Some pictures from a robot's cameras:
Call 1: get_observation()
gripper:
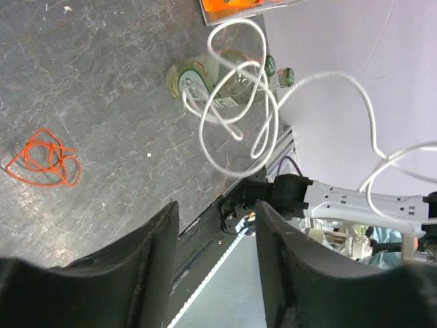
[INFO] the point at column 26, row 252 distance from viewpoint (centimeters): 29.8
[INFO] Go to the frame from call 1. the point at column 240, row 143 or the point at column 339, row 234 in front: point at column 240, row 143
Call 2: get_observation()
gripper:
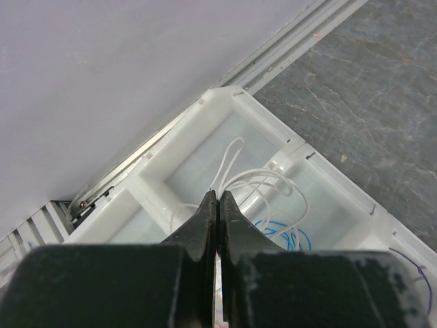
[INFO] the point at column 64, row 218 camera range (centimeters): 42.0
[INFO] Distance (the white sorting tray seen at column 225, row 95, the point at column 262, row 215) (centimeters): 16.1
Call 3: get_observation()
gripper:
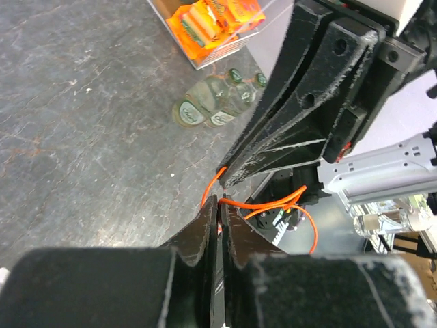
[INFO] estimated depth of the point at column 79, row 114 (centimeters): 42.6
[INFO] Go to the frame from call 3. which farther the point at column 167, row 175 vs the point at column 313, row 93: point at column 167, row 175
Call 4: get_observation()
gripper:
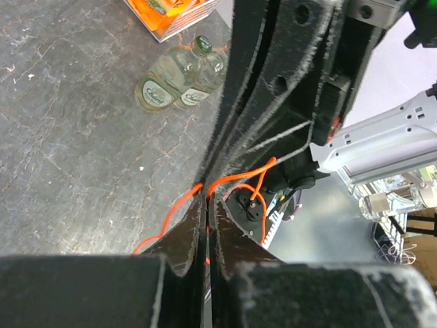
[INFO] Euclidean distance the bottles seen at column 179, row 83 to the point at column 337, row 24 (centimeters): 35.0
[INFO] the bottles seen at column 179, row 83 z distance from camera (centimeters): 46.0
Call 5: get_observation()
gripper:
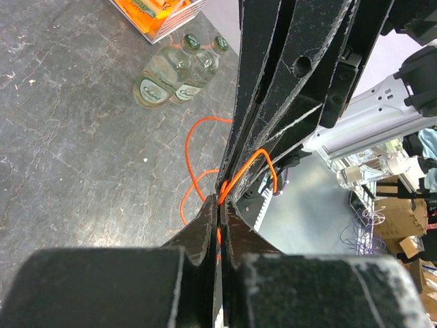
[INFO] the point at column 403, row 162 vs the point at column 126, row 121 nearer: point at column 126, row 121
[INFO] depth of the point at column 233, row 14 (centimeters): 72.5
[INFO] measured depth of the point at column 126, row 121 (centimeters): 47.4
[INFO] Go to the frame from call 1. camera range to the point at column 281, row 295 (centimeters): 8.6
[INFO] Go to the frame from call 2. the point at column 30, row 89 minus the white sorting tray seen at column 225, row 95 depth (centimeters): -8.6
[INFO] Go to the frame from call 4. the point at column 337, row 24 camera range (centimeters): 13.2
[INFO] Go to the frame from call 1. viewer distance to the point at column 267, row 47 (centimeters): 73.2
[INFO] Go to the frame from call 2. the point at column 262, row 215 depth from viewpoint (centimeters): 35.2
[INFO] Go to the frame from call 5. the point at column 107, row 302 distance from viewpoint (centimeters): 3.0
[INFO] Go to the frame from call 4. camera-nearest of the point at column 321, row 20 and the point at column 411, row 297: point at column 411, row 297
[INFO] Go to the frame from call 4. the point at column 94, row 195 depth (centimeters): 43.2
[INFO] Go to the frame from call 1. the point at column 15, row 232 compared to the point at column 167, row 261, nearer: point at column 167, row 261
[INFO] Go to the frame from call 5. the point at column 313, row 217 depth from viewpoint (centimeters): 73.7
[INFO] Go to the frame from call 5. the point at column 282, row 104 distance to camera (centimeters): 13.0
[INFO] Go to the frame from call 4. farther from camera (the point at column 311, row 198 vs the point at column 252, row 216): point at column 311, row 198
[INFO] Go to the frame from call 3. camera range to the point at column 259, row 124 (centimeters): 17.4
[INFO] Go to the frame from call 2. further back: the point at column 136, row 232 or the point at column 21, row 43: point at column 136, row 232
